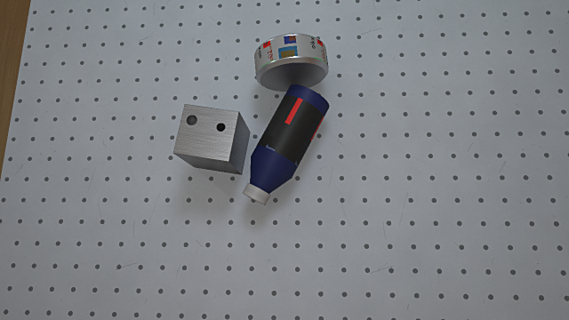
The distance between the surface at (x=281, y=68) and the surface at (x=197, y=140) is 11.9 cm.
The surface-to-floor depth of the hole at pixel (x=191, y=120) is 2.2 cm.
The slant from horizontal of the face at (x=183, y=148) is 0 degrees.
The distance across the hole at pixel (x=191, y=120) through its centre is 1.2 cm.
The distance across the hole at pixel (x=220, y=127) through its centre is 1.0 cm.
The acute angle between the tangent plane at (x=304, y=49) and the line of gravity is 68 degrees.
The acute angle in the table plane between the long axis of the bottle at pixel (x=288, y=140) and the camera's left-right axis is 62 degrees.
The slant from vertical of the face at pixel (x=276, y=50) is 70 degrees.
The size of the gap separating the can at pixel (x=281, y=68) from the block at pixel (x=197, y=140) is 5.1 cm.
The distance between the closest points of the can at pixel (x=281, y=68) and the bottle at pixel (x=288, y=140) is 0.5 cm.
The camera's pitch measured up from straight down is 13 degrees.
